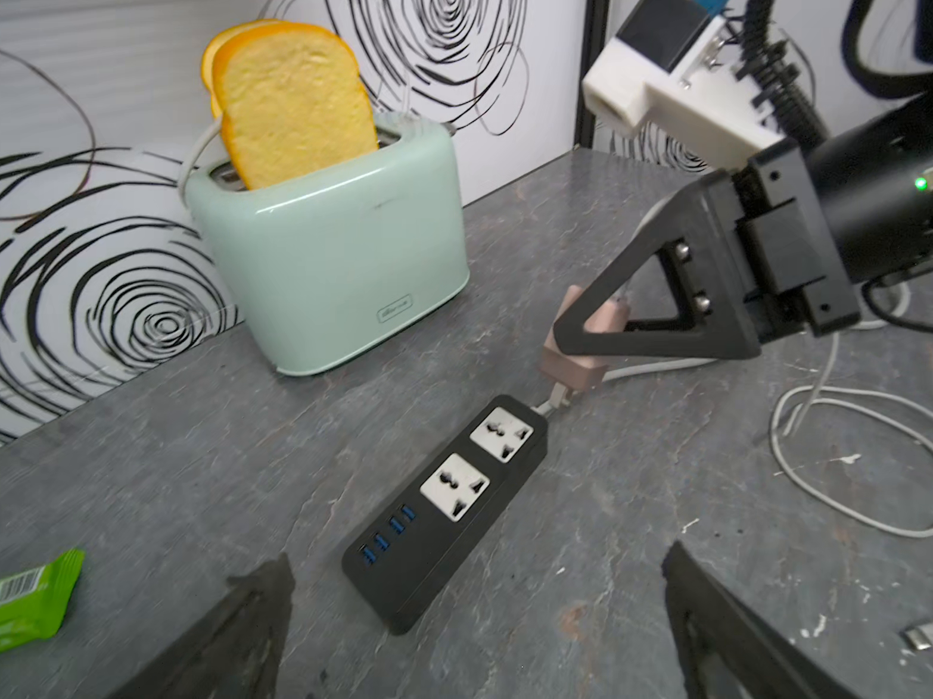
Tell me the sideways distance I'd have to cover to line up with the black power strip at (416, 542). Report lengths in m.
left by 0.034
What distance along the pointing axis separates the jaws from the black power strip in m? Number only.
0.101
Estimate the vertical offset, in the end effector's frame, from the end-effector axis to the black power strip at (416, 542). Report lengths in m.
down by 0.114
